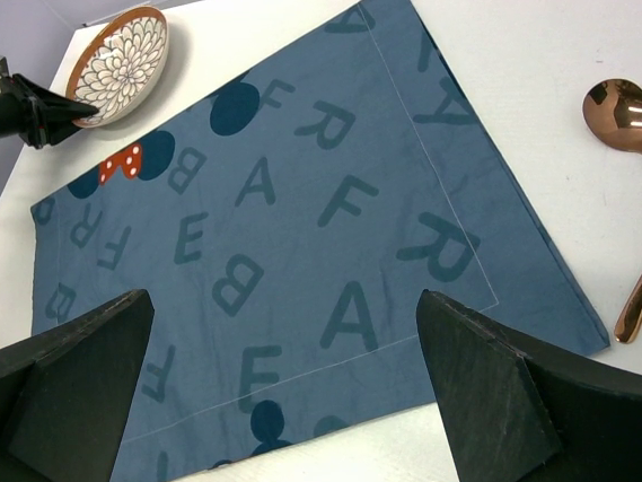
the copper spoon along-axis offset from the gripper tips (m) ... 0.18
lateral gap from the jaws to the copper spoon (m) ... 0.24 right
